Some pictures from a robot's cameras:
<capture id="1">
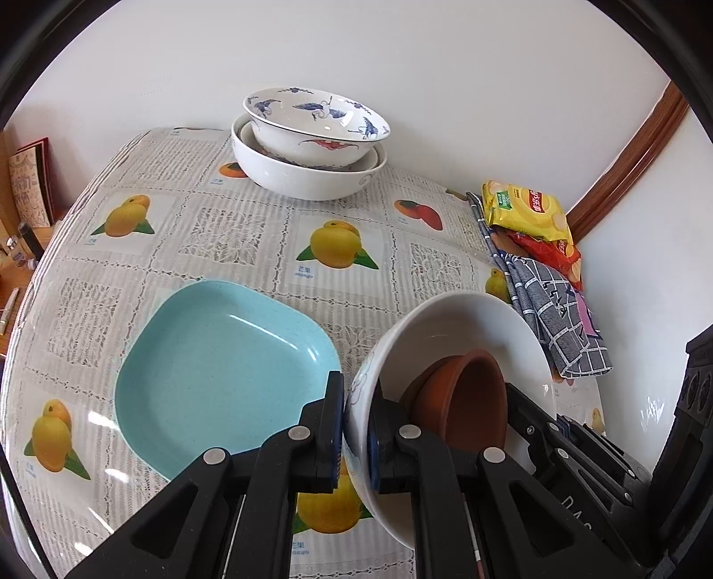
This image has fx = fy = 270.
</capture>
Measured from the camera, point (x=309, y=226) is 284 mm away.
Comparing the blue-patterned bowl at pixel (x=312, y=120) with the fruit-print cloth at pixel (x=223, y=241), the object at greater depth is the blue-patterned bowl.
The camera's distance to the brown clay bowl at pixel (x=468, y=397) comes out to 133 mm.
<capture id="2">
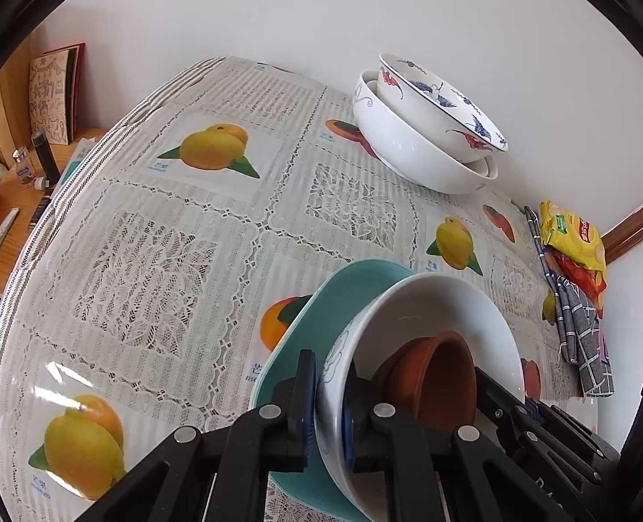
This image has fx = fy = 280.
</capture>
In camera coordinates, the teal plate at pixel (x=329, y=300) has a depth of 141 mm.
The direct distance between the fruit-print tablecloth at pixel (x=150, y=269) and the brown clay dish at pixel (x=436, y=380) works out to 174 mm.
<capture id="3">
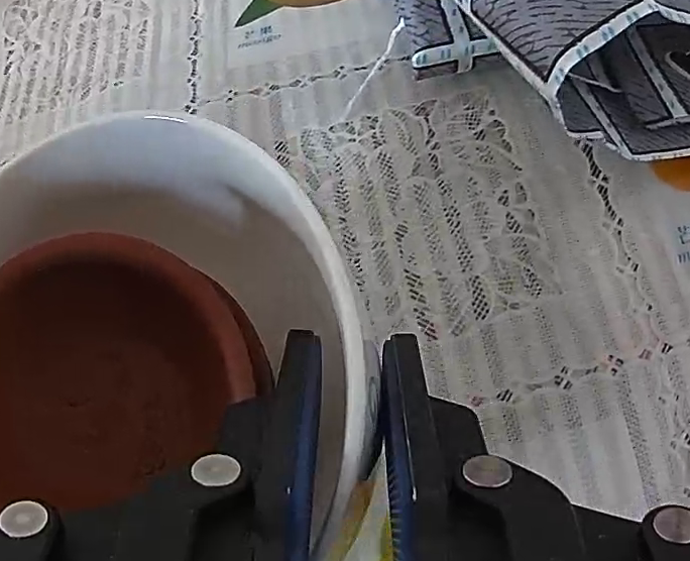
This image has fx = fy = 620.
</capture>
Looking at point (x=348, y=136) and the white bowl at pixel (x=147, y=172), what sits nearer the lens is the white bowl at pixel (x=147, y=172).
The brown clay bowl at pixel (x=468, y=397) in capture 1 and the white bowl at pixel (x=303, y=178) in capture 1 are 236 mm apart.
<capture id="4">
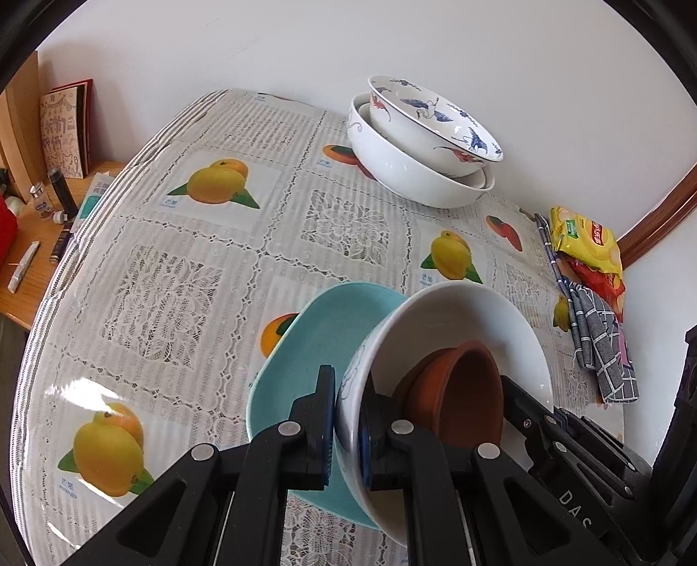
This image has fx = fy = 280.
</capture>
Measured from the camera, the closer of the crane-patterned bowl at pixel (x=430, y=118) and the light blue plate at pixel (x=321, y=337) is the light blue plate.
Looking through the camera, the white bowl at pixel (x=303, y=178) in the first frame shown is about 245 mm away.
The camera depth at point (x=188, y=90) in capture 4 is 322 mm.
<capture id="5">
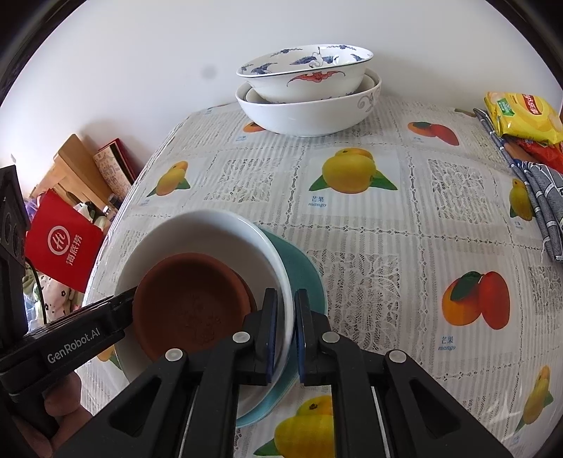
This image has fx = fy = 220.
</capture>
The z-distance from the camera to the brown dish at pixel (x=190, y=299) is 118 mm.
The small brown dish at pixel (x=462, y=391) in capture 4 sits 128 mm from the camera.
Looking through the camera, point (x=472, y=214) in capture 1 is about 452 mm away.
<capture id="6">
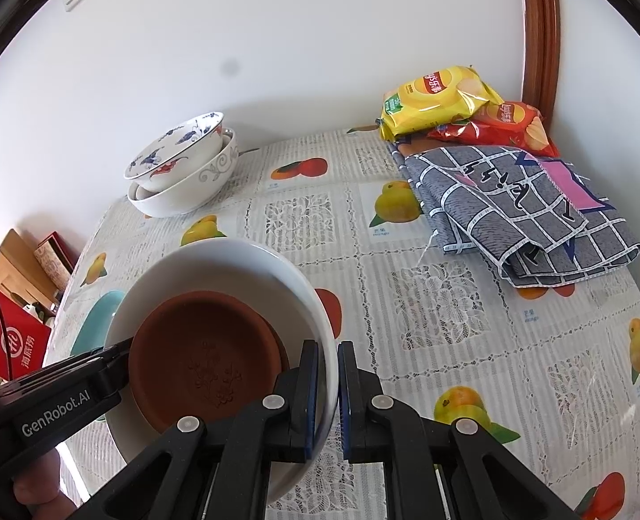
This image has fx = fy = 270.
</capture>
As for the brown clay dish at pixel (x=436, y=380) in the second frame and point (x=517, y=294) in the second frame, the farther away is point (x=517, y=294) in the second frame.
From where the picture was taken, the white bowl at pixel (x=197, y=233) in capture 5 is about 134 mm away.
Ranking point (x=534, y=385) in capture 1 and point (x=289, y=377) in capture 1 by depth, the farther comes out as point (x=289, y=377) in capture 1.
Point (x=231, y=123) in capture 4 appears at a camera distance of 281 mm.
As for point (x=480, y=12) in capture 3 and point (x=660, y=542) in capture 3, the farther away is point (x=480, y=12) in capture 3.
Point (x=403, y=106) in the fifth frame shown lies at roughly 270 mm from the camera.
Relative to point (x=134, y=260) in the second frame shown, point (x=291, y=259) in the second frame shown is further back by 41 mm.
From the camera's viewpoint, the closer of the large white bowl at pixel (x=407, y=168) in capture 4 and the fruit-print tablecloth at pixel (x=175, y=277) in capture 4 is the fruit-print tablecloth.
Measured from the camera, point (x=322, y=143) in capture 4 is 313 mm away.
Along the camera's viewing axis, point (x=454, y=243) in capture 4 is 289 mm out.
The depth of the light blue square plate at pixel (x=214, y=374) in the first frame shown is 179 mm.
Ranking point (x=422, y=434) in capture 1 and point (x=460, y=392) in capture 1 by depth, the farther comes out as point (x=460, y=392) in capture 1.
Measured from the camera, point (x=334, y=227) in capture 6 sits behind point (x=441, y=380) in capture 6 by 117 mm.
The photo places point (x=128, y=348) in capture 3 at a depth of 122 mm.
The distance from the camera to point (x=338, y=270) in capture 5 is 166 mm.
